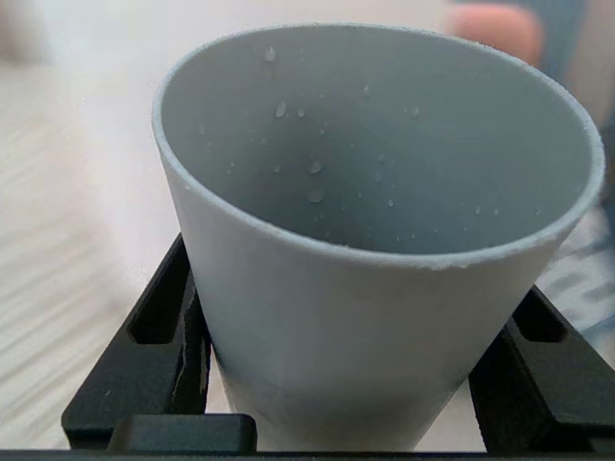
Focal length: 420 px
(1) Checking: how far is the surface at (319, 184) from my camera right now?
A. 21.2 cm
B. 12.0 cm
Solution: B.
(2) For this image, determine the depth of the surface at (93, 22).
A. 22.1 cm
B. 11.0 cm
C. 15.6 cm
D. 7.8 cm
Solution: C.
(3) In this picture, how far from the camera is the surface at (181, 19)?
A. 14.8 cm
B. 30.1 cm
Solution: A.
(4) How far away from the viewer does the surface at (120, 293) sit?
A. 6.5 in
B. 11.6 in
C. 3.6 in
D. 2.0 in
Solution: B.
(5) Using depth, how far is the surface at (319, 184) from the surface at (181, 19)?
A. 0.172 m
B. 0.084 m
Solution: B.
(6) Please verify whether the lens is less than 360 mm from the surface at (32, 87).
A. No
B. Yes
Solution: A.
